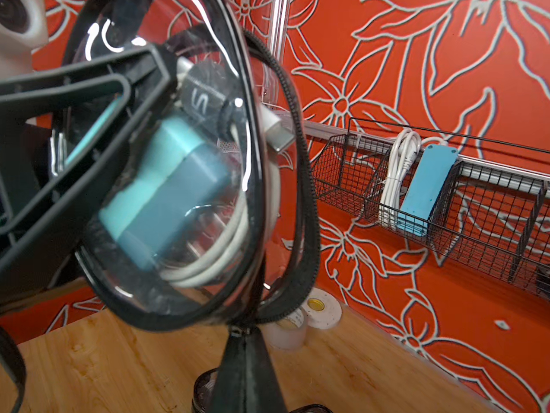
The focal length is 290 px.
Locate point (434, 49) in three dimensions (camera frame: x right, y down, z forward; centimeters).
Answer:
(30.2, -28.2, 56.4)

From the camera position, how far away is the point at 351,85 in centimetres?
68.4

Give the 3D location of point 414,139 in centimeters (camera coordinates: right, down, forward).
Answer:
(25.8, -12.1, 56.2)

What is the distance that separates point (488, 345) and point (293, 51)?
2.451 feet

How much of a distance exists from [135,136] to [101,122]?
0.043 ft

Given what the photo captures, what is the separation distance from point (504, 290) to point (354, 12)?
0.603 m

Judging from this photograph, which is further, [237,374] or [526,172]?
[526,172]

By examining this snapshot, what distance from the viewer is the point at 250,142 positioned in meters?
0.082

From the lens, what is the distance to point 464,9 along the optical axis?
522 millimetres

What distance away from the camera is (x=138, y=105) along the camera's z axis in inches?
3.31

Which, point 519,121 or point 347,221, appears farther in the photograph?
point 347,221

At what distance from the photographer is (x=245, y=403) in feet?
0.230

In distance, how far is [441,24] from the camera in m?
0.548

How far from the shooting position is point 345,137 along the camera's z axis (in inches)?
27.33

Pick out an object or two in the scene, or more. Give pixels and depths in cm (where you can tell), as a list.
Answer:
- oval case [154, 320]
- teal cube adapter [172, 191]: 8.7 cm
- coiled white cable [222, 249]

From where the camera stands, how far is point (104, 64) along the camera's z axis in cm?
8.5

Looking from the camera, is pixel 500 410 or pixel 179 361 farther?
pixel 500 410

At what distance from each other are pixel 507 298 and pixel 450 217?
15.9 cm
